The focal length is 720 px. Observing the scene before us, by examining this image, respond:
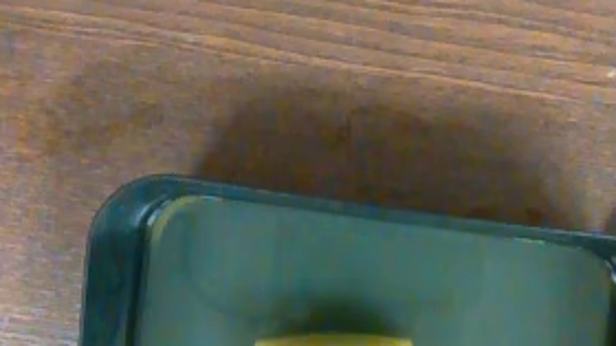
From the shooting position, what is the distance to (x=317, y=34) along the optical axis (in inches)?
10.49

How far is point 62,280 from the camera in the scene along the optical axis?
278mm

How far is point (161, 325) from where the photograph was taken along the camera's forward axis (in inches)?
10.56

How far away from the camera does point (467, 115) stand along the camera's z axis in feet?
0.856

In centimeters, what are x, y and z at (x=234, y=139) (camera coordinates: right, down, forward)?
(-2.7, -1.2, 27.0)

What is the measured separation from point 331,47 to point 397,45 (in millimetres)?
24

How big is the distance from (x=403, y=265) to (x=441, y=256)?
0.014 metres

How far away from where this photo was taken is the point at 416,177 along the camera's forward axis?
263 mm

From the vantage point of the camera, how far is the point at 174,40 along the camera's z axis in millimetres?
272

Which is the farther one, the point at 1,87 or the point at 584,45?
the point at 1,87

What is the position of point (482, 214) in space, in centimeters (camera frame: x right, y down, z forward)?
(6.5, 1.6, 26.1)

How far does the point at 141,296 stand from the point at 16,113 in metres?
0.084

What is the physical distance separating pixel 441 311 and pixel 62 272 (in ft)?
0.472

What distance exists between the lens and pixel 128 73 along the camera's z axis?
0.898 ft

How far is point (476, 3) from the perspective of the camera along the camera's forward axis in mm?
260

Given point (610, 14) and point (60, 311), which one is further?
point (60, 311)

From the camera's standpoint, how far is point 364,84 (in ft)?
0.869

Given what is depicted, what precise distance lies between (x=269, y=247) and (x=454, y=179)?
0.238 feet

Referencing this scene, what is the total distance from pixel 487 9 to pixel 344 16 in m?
0.052

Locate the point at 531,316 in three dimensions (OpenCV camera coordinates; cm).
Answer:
(8.2, 5.3, 25.5)

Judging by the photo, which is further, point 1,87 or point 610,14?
point 1,87
